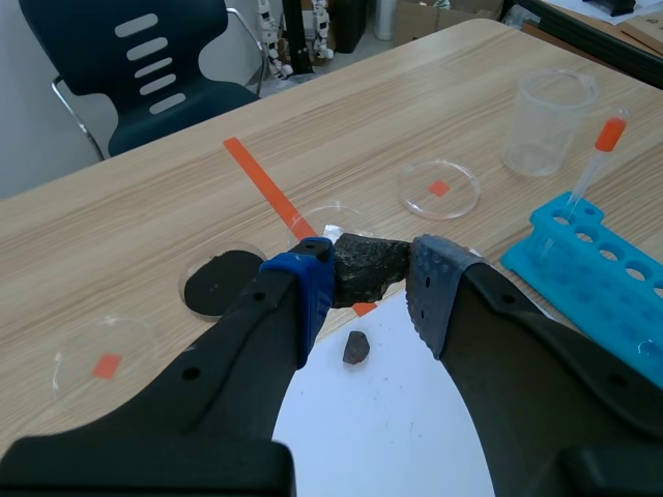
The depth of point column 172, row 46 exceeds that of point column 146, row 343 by 674 millimeters.
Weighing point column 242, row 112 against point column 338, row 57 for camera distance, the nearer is point column 242, row 112.
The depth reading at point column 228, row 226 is 438 millimeters.
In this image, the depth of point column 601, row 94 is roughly 556 millimeters.
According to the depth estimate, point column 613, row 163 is 467 millimeters from the camera.
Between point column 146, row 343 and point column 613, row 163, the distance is 534 millimeters.
